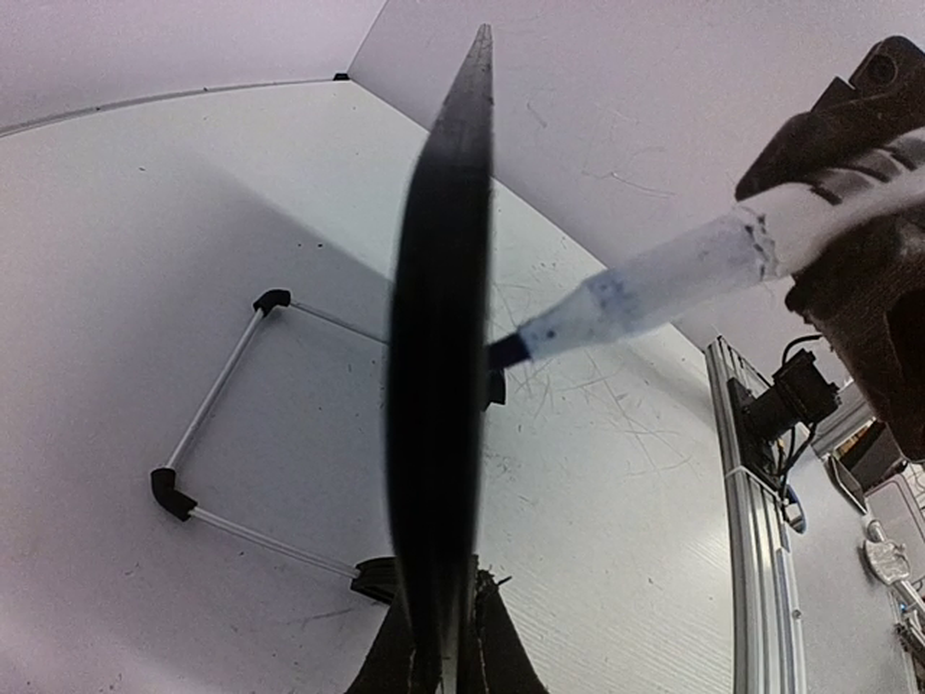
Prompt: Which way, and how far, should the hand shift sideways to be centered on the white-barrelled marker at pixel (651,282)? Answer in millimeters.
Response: Approximately 20 millimeters right.

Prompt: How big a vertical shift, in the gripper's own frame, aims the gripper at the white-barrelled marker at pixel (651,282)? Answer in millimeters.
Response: Shift 72 millimeters up to line up.

